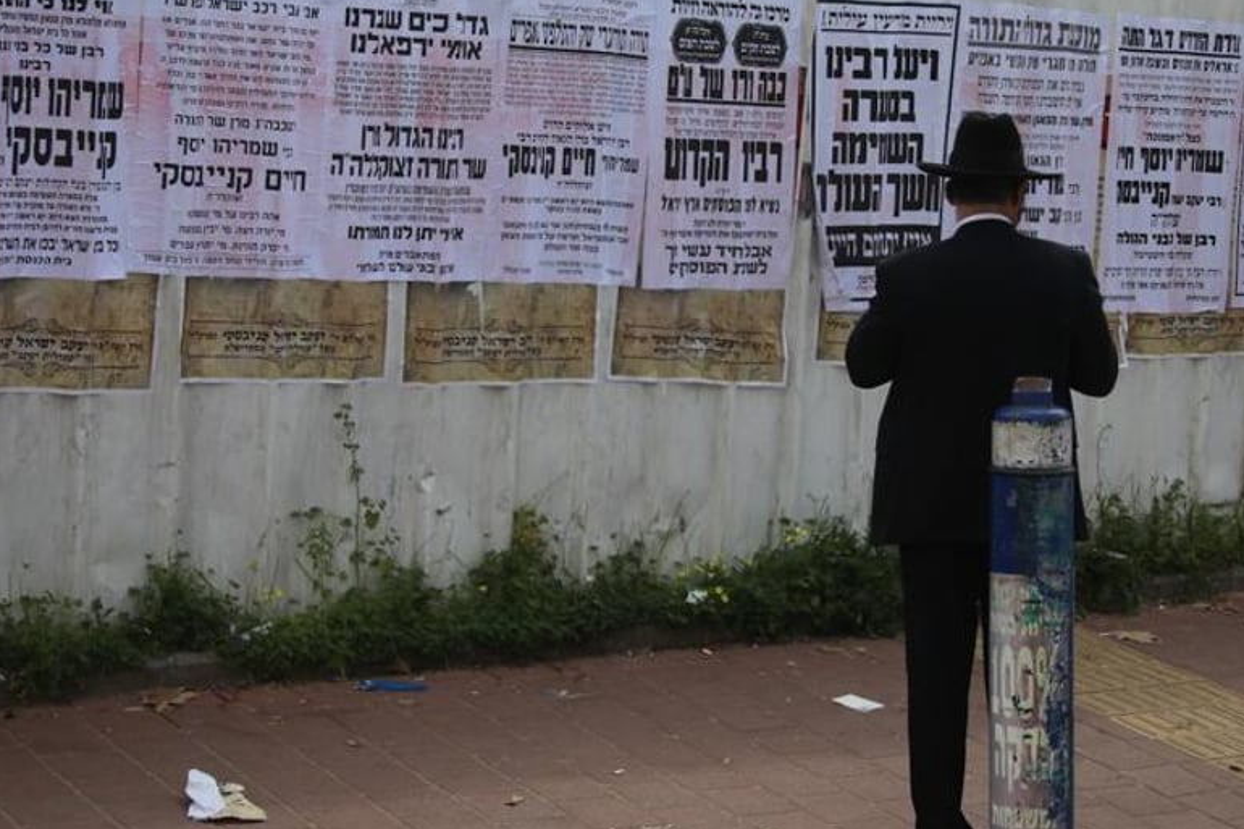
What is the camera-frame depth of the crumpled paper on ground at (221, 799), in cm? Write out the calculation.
Opposite edges: (186, 811), (267, 814)
Actual size parallel to the image plane ≈ 23.1 cm
Size in the image = sqrt((267 - 186)^2 + (814 - 811)^2) = 81 px
Focal length ≈ 2060 px
Depth = focal length * actual size / size in the image = 2060 * 23.1 / 81 = 587.5 cm
